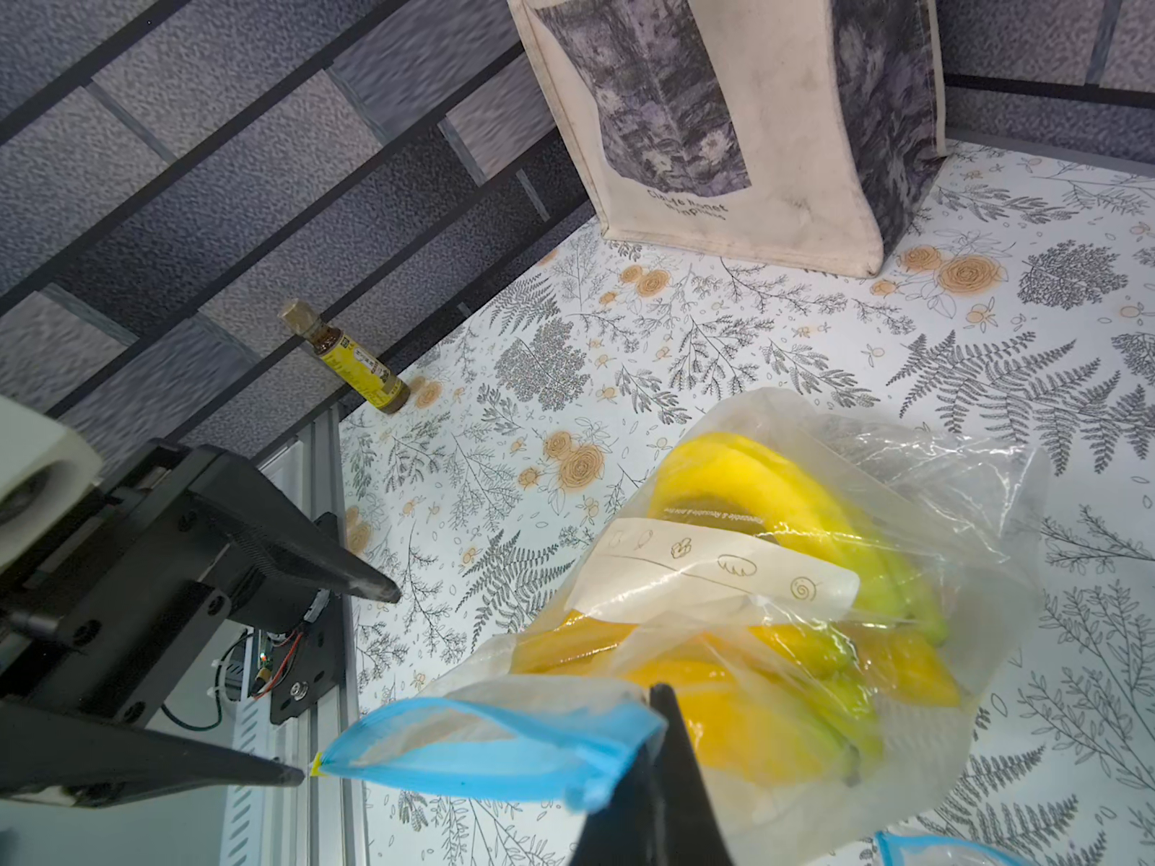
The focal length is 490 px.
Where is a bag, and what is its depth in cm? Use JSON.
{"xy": [751, 121], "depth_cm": 36.0}
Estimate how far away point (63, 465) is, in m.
0.123
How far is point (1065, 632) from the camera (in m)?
0.244
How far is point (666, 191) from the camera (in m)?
0.474
